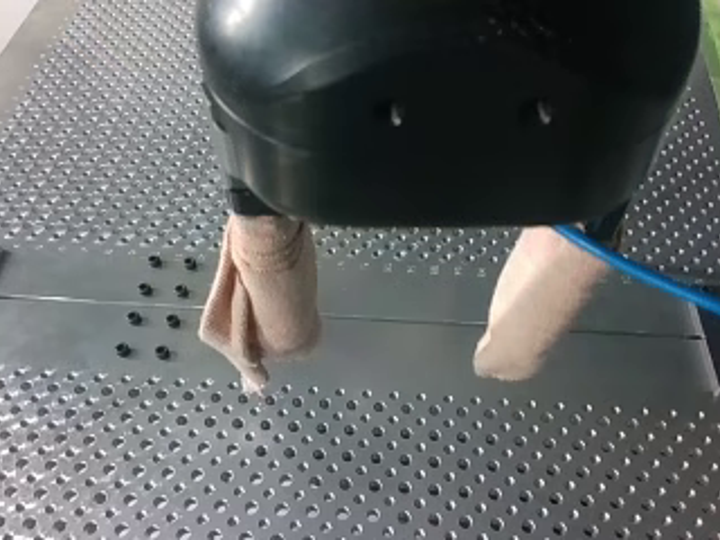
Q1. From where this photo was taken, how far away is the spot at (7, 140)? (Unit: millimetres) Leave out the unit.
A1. 690

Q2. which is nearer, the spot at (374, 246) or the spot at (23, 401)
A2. spot at (23, 401)

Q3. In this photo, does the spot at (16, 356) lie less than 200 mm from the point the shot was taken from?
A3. No

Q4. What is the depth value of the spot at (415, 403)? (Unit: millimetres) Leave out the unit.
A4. 494

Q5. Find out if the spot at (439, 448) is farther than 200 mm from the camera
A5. Yes

